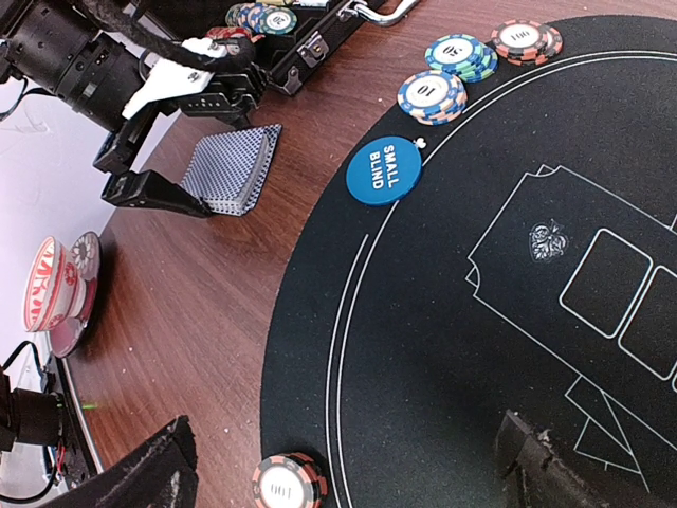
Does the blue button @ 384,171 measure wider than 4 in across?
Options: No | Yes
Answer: No
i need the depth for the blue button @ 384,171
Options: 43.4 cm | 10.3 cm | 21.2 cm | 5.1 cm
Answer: 21.2 cm
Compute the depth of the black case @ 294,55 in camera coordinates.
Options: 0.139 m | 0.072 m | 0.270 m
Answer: 0.270 m
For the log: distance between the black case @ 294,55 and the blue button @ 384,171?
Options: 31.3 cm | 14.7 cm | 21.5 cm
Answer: 14.7 cm
